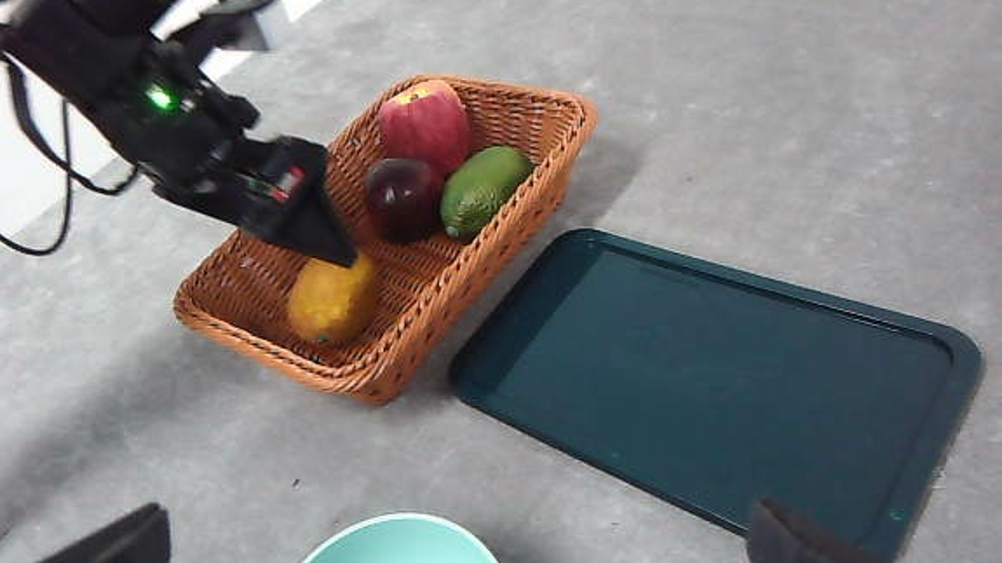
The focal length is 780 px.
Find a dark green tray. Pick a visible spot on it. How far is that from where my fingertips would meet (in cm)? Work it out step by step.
Where the fingertips would meet: pixel (464, 526), depth ~ 12.3 cm
Dark green tray: pixel (708, 384), depth ~ 45.0 cm
Ahead = object depth - fingertip depth = 45.0 - 12.3 = 32.7 cm
Right of the fingertips ~ 14.2 cm
Down from the fingertips ~ -0.3 cm
Total distance = sqrt(ahead**2 + right**2 + down**2) = sqrt(32.7**2 + 14.2**2 + (-0.3)**2) = 35.7 cm
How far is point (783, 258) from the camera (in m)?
0.501
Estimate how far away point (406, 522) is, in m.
0.386
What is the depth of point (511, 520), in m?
0.431
